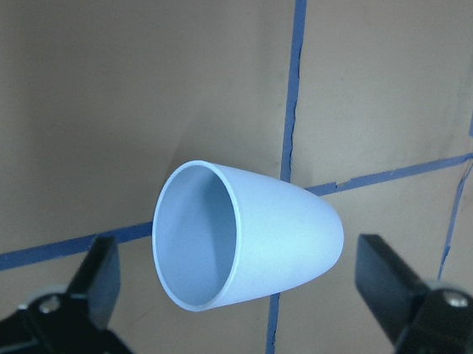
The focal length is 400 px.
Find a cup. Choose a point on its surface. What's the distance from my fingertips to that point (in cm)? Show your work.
Where the fingertips would meet: at (236, 245), depth ≈ 15.9 cm
Cup: at (270, 244), depth ≈ 18.1 cm
Ahead = object depth - fingertip depth = 18.1 - 15.9 = 2.2 cm
Right of the fingertips ≈ 1.7 cm
Down from the fingertips ≈ 0.5 cm
Distance = sqrt(ahead^2 + right^2 + down^2) = sqrt(2.2^2 + 1.7^2 + 0.5^2) = 2.8 cm
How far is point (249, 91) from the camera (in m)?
0.244
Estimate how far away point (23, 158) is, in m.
0.188
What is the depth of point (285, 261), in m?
0.191
